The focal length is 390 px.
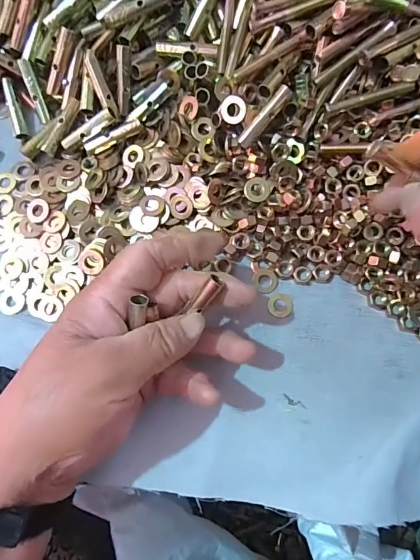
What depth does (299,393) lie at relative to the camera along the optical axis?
0.804 ft

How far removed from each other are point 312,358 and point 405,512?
101 millimetres

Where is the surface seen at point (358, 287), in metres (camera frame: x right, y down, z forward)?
(0.101, 0.005, 0.262)

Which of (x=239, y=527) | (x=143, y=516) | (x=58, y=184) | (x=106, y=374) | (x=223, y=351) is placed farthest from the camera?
(x=239, y=527)

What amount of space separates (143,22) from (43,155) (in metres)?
0.12

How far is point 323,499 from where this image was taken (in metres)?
0.23

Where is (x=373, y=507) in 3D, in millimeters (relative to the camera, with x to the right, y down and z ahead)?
(94, 131, 223)

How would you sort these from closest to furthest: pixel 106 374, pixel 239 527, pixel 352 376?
pixel 106 374, pixel 352 376, pixel 239 527

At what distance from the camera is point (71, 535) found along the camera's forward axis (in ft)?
1.00

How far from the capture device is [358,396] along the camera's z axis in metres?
0.24

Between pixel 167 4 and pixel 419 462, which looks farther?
pixel 167 4

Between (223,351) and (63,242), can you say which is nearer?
(223,351)

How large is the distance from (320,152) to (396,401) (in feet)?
0.55

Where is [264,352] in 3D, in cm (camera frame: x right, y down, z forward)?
(3.6, 4.8, 25.3)

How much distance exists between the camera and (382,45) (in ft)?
0.81

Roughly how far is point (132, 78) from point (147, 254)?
0.14 m

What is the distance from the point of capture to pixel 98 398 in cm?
17.0

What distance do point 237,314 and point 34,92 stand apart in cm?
21.5

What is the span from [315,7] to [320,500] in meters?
0.30

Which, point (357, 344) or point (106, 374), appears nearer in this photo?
point (106, 374)

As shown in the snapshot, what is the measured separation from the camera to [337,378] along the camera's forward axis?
0.812 ft

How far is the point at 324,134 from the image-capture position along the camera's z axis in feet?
0.85

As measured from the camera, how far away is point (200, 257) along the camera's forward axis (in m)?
0.21
